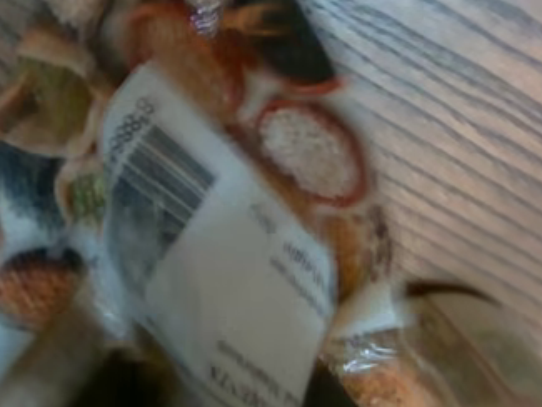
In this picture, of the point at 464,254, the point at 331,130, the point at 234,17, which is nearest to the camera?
the point at 234,17

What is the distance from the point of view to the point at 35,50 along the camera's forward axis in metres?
0.14

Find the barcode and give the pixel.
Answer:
[160, 190]

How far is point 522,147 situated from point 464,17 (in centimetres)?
4.8

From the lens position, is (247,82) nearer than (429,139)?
Yes

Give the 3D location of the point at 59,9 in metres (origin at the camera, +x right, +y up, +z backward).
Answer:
(-0.057, 0.053, -0.140)

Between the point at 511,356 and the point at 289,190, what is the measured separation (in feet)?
0.28

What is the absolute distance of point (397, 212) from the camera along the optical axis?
18.5cm

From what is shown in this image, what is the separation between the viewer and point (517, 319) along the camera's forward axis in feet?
0.69

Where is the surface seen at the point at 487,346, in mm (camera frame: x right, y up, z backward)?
(68, -45, -179)

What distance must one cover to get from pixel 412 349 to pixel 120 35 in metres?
0.13

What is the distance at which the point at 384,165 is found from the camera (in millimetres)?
176

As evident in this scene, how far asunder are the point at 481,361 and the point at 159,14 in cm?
13.8

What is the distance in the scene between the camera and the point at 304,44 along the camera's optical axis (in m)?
0.15

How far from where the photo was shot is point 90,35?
0.14 m

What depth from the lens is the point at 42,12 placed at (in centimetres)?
14.1

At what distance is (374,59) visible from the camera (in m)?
0.16

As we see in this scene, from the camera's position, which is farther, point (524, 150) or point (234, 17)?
point (524, 150)
